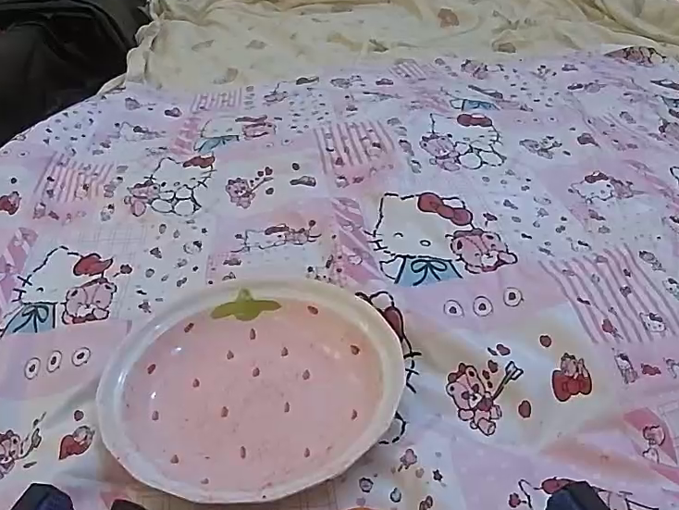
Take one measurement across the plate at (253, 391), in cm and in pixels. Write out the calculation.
True size ≈ 19.8 cm
Edges: (101, 432), (402, 349)
Apparent size = sqrt((402 - 101)^2 + (432 - 349)^2) = 312 px
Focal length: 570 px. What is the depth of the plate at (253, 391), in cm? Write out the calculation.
Distance from the camera = focal length * true size / apparent size = 570 * 19.8 / 312 = 36.2 cm
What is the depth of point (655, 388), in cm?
30.5
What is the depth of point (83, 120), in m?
0.707
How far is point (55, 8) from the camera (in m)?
1.017
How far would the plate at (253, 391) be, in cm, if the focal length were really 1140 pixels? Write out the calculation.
Distance from the camera = focal length * true size / apparent size = 1140 * 19.8 / 312 = 72.3 cm
